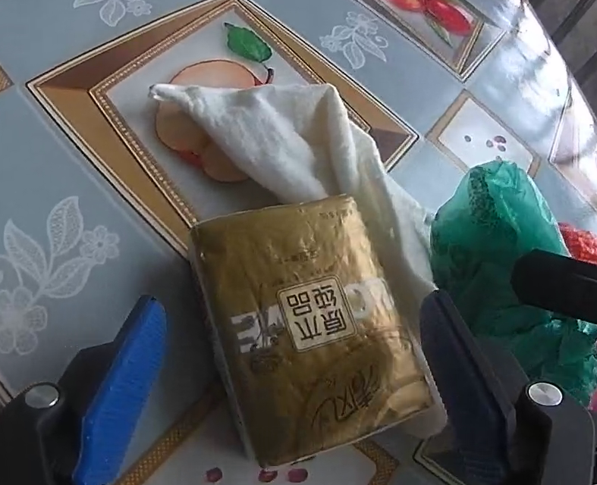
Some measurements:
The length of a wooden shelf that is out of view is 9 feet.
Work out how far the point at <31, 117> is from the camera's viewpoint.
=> 6.2 in.
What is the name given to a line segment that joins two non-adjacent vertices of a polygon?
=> Such a line segment is called a diagonal.
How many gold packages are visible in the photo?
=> One gold package
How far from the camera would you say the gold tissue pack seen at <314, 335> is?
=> 5.0 in.
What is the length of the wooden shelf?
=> 9 feet
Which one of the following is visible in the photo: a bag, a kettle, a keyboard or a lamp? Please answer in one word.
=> Bag
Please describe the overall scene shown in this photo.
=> A gold rectangular package with printed characters lies on a patterned table covering, next to a crumpled white cloth-like item. A green plastic bag and part of something red are visible at the right. The jaws of a gripper extend into the view from the lower edge.
